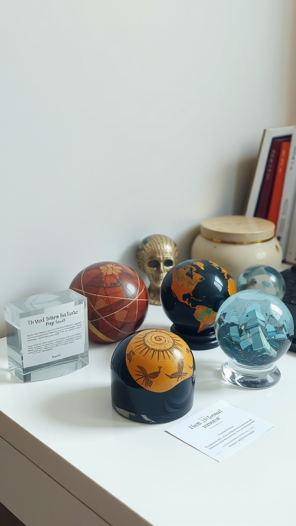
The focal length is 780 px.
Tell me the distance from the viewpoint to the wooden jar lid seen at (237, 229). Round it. 97 cm.
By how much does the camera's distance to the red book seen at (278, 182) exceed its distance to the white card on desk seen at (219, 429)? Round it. That's about 35 cm.
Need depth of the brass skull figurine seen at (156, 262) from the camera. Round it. 94 cm, roughly.
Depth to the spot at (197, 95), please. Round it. Somewhere near 98 cm.
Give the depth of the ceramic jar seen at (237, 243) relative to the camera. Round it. Looks like 96 cm.
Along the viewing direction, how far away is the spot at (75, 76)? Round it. It's roughly 84 cm from the lens.
